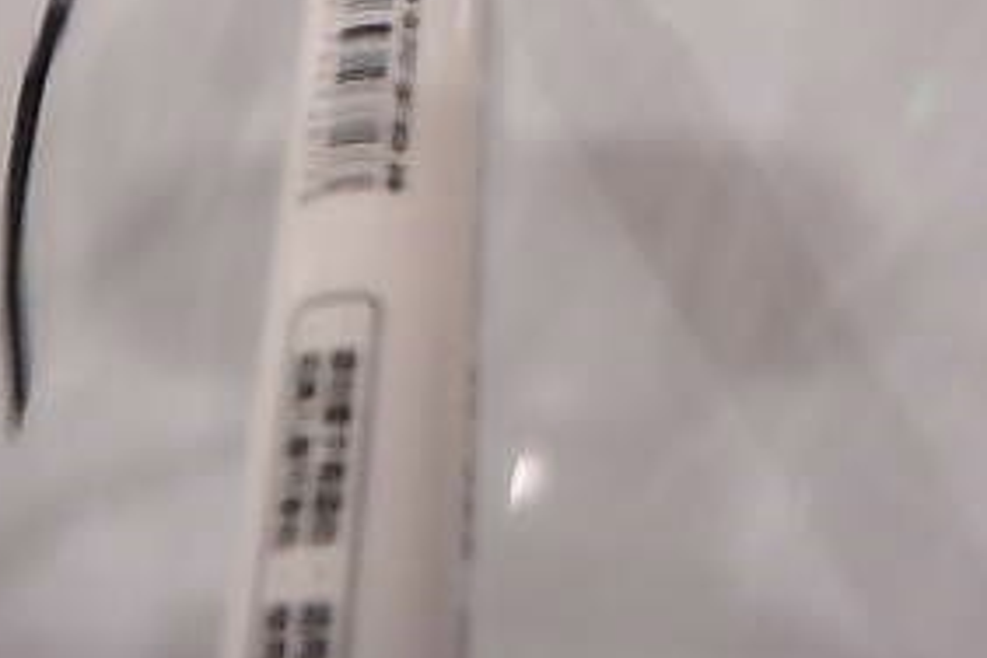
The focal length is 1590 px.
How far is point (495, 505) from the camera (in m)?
0.182
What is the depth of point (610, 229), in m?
0.164
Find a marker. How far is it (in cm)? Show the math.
Location: (344, 404)
Edge pixels: (255, 388), (478, 407)
Span in the image = √((478 − 255)² + (407 − 388)²) = 224 px
Actual span ≈ 1.5 cm
Distance from the camera = focal length × actual span / span in the image = 1590 × 1.5 / 224 = 10.6 cm
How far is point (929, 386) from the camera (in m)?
0.164
